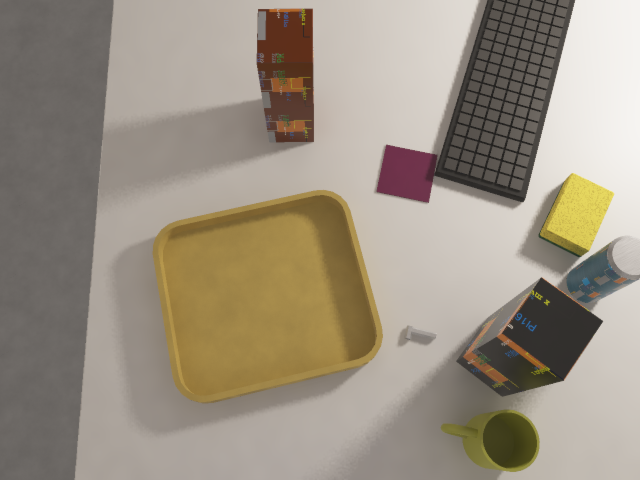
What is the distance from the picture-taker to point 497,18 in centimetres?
96.0

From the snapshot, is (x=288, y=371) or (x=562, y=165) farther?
(x=562, y=165)

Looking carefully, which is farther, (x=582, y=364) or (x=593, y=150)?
(x=593, y=150)

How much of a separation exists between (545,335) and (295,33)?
43.6 centimetres

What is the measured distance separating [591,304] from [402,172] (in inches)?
12.28

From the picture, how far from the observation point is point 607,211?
2.885ft

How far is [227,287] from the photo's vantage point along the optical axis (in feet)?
2.758

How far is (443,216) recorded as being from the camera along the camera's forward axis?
2.876ft

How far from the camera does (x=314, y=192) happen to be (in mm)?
859

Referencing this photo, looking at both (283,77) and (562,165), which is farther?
(562,165)

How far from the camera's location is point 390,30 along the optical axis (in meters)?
0.972

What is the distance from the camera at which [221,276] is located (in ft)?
2.773

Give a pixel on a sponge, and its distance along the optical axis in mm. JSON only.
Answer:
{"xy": [576, 215], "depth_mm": 846}

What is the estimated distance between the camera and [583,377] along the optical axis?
808 mm

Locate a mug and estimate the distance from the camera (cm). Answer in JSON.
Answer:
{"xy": [500, 440], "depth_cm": 78.0}

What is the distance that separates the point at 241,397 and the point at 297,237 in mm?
226

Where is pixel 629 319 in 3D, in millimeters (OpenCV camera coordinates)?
(412, 106, 832)

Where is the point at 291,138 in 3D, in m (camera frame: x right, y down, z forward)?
(-0.041, -0.146, 0.900)

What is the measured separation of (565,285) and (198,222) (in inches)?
19.88
